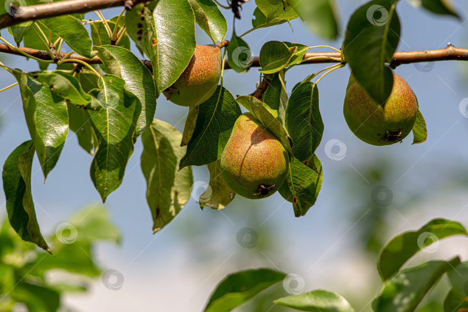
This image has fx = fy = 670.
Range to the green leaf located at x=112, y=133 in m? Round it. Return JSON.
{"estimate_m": 0.44}
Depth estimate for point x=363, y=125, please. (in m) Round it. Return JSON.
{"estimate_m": 0.48}
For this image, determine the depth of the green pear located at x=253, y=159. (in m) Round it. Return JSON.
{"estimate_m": 0.46}
